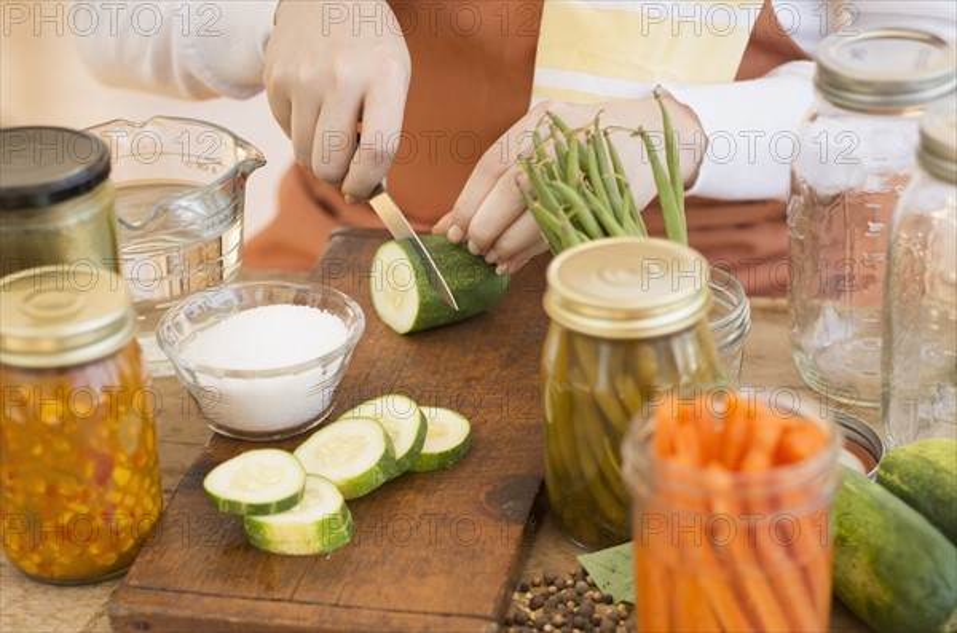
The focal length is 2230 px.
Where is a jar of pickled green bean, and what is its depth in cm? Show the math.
Location: (616, 369)
Edges: (571, 538), (648, 238)
Apparent span = sqrt((648 - 571)^2 + (538 - 238)^2) = 310 px
Real span ≈ 14.1 cm
Distance = focal length * real span / apparent span = 2230 * 14.1 / 310 = 101.4 cm
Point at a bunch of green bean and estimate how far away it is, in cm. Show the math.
Location: (597, 184)
Edges: (520, 187), (683, 188)
Apparent span = sqrt((683 - 520)^2 + (188 - 187)^2) = 163 px
Real span ≈ 8.2 cm
Distance = focal length * real span / apparent span = 2230 * 8.2 / 163 = 112.2 cm
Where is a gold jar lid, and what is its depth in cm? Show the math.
Location: (627, 287)
Edges: (546, 290), (707, 286)
Apparent span = sqrt((707 - 546)^2 + (290 - 286)^2) = 161 px
Real span ≈ 7.2 cm
Distance = focal length * real span / apparent span = 2230 * 7.2 / 161 = 99.7 cm
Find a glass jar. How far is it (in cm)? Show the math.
Location: (855, 198)
Edges: (820, 393), (884, 29)
Apparent span = sqrt((884 - 820)^2 + (393 - 29)^2) = 370 px
Real span ≈ 19.5 cm
Distance = focal length * real span / apparent span = 2230 * 19.5 / 370 = 117.5 cm
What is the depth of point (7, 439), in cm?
101.0
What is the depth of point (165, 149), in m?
1.281
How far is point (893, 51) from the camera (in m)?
1.084
